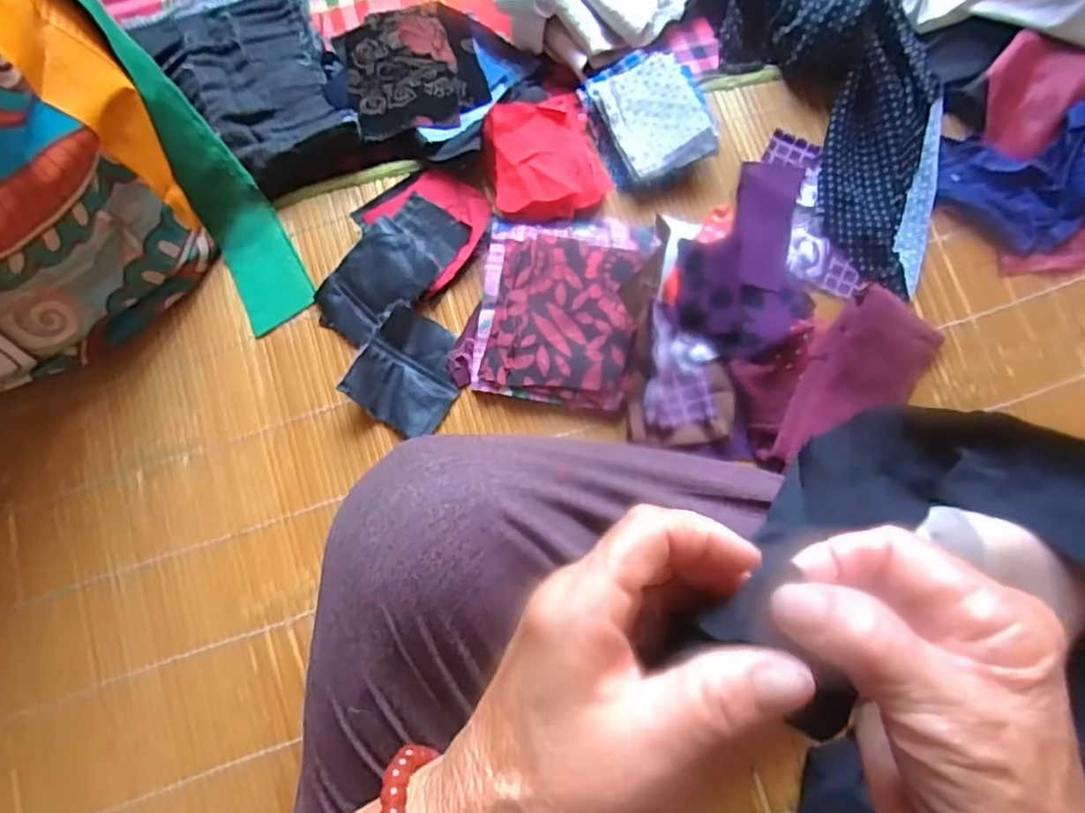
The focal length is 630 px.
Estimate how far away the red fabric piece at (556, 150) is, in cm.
43.6
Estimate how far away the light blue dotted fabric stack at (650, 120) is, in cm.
45.5
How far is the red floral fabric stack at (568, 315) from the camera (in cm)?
42.9
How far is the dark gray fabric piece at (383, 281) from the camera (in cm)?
43.7
